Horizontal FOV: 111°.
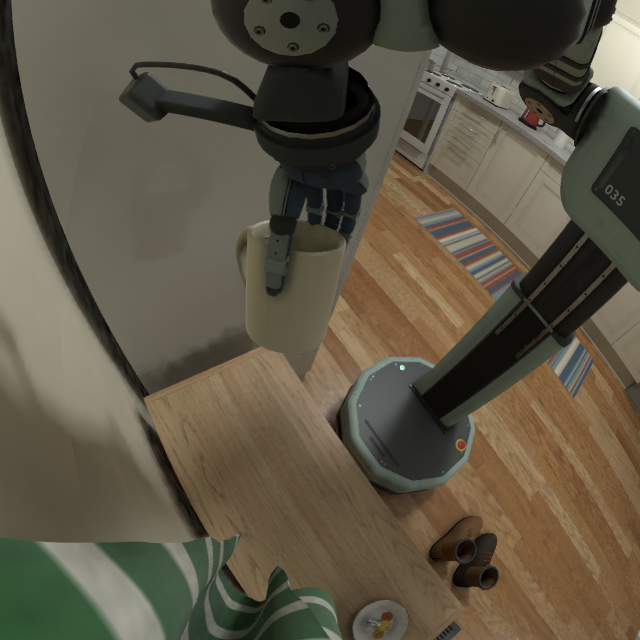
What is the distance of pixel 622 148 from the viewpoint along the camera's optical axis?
0.266 meters

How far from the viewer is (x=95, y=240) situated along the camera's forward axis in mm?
368

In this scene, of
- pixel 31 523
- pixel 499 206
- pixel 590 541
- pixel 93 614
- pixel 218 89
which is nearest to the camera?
pixel 93 614

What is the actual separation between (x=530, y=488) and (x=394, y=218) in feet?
6.239

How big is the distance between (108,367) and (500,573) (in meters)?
1.626

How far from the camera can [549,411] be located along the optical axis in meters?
1.533

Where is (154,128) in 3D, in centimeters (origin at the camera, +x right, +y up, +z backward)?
(-19.3, 22.3, -30.6)

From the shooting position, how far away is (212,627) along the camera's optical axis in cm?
22.4

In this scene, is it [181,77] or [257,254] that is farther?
[181,77]

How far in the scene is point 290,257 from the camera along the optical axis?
0.227m

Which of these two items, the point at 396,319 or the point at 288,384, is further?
the point at 396,319

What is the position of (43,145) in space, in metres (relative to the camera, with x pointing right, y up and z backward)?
(-0.297, 0.187, -0.230)

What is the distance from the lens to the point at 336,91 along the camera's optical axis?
0.369ft

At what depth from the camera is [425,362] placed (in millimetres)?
1256

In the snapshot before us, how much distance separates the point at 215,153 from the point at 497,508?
1.630 meters

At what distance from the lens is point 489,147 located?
211.7 cm

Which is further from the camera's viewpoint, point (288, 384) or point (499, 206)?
point (499, 206)

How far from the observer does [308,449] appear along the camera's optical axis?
61.8 centimetres

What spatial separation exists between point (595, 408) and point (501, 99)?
2.448 meters

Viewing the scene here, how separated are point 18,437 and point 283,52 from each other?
0.233 metres

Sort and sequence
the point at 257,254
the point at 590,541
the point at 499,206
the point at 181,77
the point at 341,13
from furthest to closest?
the point at 499,206 > the point at 590,541 > the point at 181,77 > the point at 257,254 > the point at 341,13

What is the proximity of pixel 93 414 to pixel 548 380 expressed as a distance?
7.086 feet

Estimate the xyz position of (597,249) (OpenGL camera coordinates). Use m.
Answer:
(0.556, 0.141, -0.486)
